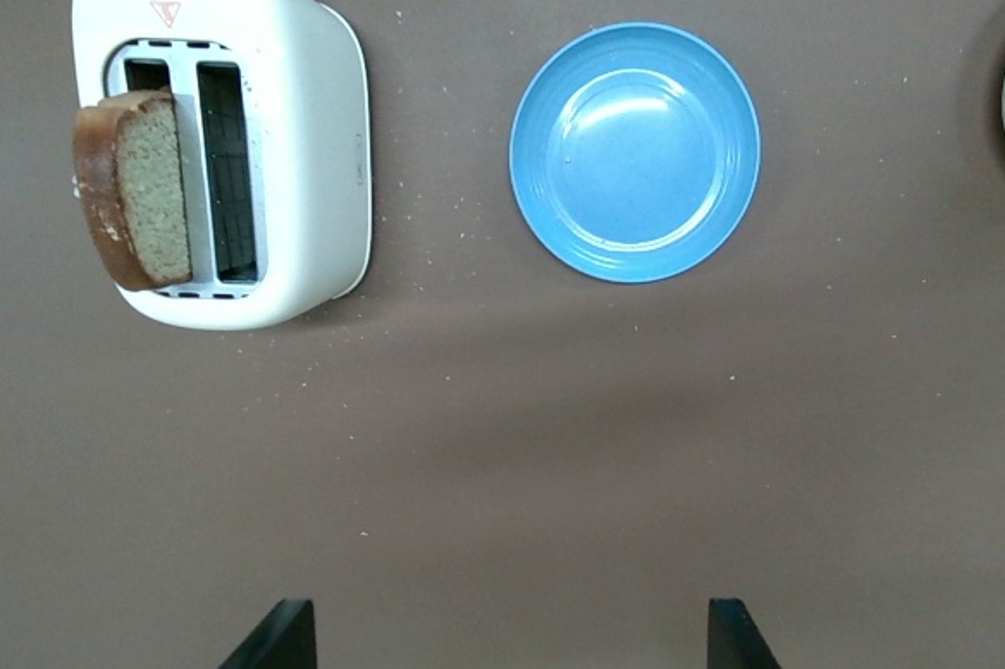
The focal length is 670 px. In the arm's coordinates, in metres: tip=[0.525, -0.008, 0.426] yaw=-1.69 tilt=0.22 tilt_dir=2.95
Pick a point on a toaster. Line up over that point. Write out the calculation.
Toaster: pixel (262, 66)
Where the gripper would land: (552, 283)
Gap right in the picture ~ -0.161 m
Gap up in the picture ~ 0.159 m
Picture right, in the arm's axes = (cos(yaw), sin(yaw)) = (cos(-1.69), sin(-1.69)) = (-0.119, -0.993)
Picture up, in the arm's axes = (-sin(yaw), cos(yaw)) = (0.993, -0.119)
Move = gap right * picture right + gap up * picture up = -0.161 * (-0.119, -0.993) + 0.159 * (0.993, -0.119) = (0.177, 0.141) m
Target = tip + move = (0.525, -0.008) + (0.177, 0.141) = (0.702, 0.133) m
Distance to move = sqrt(0.177**2 + 0.141**2) = 0.226 m
Lined up before moving (within 0.02 m)? 0.226 >= 0.02, so no
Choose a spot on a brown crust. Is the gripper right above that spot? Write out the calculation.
Brown crust: pixel (97, 126)
Where the gripper would land: (552, 283)
Gap right in the picture ~ -0.222 m
Gap up in the picture ~ 0.125 m
Picture right, in the arm's axes = (cos(yaw), sin(yaw)) = (cos(-1.69), sin(-1.69)) = (-0.119, -0.993)
Picture up, in the arm's axes = (-sin(yaw), cos(yaw)) = (0.993, -0.119)
Move = gap right * picture right + gap up * picture up = -0.222 * (-0.119, -0.993) + 0.125 * (0.993, -0.119) = (0.151, 0.206) m
Target = tip + move = (0.525, -0.008) + (0.151, 0.206) = (0.676, 0.198) m
Distance to move = sqrt(0.151**2 + 0.206**2) = 0.255 m
Lined up (within 0.02 m)? 0.255 >= 0.02, so no
